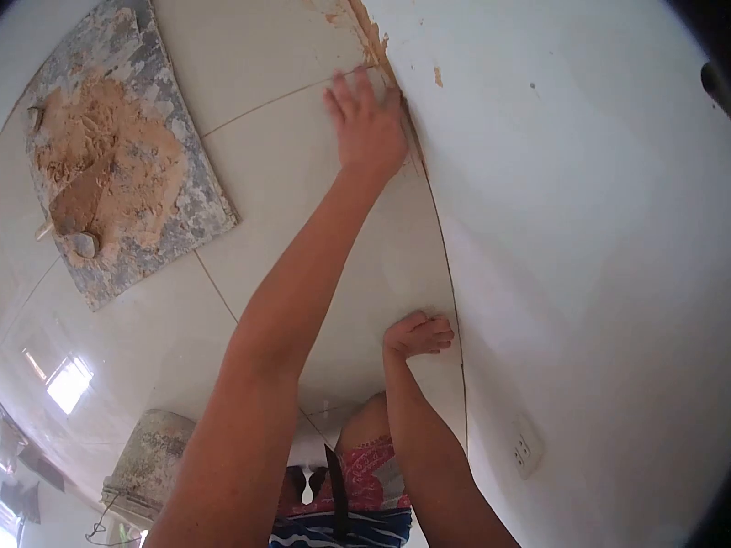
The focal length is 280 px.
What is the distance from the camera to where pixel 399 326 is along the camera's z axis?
49.7cm

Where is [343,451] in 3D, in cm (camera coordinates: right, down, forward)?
(-3.8, 35.2, 48.0)

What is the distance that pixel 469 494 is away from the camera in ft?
0.758

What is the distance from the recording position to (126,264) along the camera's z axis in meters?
0.369

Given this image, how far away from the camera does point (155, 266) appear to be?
0.386 meters

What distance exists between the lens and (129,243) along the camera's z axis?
35.8 cm

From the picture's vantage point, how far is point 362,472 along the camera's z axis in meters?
0.417

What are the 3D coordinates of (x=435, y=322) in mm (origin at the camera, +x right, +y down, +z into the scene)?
(127, 87, 493)

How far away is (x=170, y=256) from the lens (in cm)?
38.5

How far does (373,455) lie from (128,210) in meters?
0.612

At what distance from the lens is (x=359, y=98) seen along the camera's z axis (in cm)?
30.8

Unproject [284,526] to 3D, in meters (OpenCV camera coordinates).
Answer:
(-0.083, 0.285, 0.211)

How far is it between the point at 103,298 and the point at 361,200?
0.545m

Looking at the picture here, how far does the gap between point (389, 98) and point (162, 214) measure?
0.383 m

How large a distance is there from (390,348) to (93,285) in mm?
612

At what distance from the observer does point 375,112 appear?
0.309 metres

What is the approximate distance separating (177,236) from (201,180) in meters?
0.101
